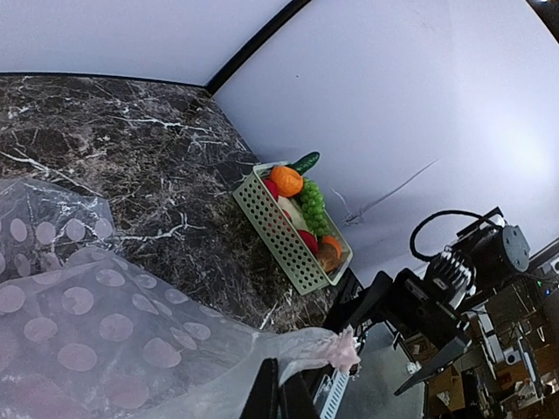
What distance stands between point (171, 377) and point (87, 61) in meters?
0.593

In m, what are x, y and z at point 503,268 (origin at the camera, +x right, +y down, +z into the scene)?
(0.250, 0.062, 0.252)

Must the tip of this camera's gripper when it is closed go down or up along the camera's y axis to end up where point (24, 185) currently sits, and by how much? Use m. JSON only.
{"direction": "up", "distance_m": 0.085}

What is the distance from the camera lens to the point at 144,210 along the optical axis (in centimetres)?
44.2

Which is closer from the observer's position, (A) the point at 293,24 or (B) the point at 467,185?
(B) the point at 467,185

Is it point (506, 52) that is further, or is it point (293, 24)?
point (293, 24)

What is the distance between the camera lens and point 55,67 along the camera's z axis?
1.403 feet

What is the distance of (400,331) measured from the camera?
0.305m

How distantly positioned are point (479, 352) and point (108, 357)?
14.761ft

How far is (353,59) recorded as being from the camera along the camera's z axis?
739 millimetres

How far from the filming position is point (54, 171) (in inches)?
13.56

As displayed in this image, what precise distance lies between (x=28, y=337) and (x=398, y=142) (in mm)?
851

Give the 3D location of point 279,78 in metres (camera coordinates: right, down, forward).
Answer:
(0.022, -0.398, 0.839)

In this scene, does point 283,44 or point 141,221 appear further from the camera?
point 283,44

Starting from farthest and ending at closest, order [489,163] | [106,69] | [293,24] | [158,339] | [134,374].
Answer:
1. [293,24]
2. [489,163]
3. [106,69]
4. [158,339]
5. [134,374]

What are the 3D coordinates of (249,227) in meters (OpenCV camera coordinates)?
(-0.047, 0.035, 0.630)

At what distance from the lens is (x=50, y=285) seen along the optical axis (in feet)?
0.832

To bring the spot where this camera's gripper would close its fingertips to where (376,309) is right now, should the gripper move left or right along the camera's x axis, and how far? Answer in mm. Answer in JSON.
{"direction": "right", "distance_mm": 114}

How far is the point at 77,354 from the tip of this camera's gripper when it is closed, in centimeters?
25.9

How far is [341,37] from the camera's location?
2.403ft

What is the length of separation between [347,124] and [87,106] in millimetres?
645

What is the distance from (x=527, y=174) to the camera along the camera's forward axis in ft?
1.985

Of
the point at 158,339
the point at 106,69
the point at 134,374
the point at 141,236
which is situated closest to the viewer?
the point at 134,374

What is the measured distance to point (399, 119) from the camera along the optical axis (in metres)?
0.730

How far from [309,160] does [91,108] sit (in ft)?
1.671

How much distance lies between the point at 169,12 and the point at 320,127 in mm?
509

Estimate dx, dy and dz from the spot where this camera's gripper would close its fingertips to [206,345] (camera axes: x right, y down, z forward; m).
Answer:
(-0.088, 0.122, 0.267)
